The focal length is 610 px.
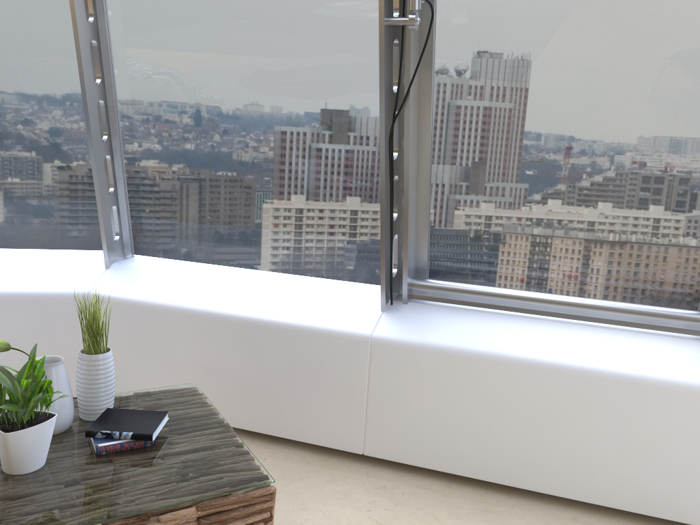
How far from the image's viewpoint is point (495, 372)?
257 cm

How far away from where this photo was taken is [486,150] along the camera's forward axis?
108 inches

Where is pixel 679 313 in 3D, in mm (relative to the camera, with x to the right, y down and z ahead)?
(1426, 221, 2626)

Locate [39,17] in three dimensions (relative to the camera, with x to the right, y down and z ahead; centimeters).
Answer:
(-155, -122, 303)

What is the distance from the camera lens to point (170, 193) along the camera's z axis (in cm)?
340

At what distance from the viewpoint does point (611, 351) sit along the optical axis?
255 cm

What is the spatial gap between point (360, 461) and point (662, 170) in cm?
186

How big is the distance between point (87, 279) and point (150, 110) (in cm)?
97

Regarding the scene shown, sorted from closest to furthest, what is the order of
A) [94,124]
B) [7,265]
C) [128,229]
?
[94,124]
[7,265]
[128,229]

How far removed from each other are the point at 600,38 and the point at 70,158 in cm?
275

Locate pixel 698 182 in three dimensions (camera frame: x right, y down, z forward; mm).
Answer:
(1450, -334, 2524)

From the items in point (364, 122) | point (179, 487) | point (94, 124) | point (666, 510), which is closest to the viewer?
point (179, 487)

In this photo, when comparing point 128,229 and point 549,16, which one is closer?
point 549,16

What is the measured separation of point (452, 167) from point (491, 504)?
1.50 m

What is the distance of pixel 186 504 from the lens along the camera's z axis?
1.76 m

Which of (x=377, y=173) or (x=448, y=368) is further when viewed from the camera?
(x=377, y=173)

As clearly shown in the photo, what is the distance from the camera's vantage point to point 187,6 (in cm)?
291

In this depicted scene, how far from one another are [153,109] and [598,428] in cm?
264

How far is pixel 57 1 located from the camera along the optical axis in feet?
9.89

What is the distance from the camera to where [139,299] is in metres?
3.10

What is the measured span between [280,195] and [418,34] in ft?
3.58

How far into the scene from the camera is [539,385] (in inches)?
99.3

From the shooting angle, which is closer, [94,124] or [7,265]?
[94,124]
